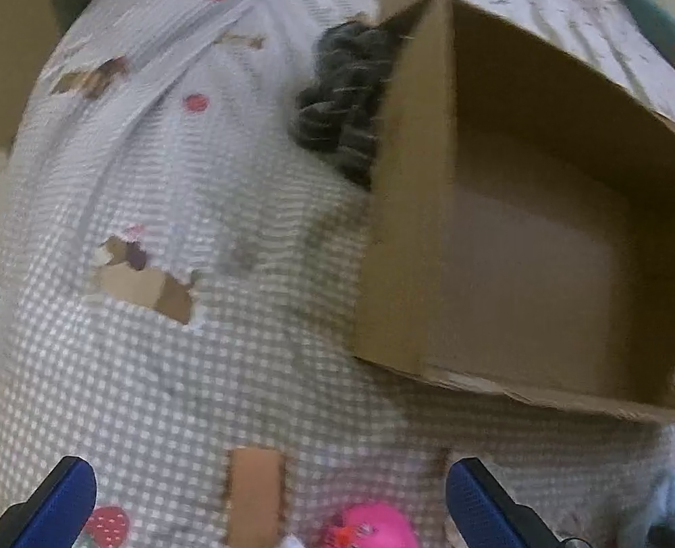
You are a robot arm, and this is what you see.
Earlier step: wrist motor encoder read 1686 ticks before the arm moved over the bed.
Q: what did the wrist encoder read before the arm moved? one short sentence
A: The wrist encoder read 1686 ticks.
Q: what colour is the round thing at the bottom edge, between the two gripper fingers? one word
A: Pink
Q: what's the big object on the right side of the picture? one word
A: Box
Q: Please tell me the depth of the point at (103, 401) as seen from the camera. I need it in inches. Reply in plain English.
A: Estimated at 7.1in.
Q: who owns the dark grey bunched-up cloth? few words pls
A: Can't tell from the photo
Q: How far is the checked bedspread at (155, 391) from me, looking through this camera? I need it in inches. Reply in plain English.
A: 7.5in.
